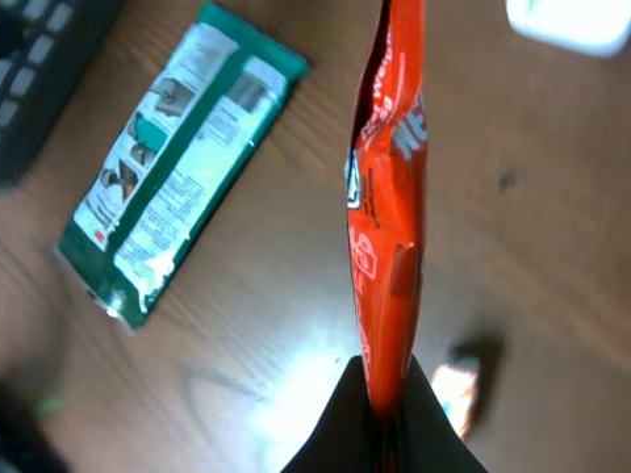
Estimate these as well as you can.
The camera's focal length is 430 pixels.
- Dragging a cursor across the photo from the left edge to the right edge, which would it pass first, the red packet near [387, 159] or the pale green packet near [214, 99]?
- The pale green packet
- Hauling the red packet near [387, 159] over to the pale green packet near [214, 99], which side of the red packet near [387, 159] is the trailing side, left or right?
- Right
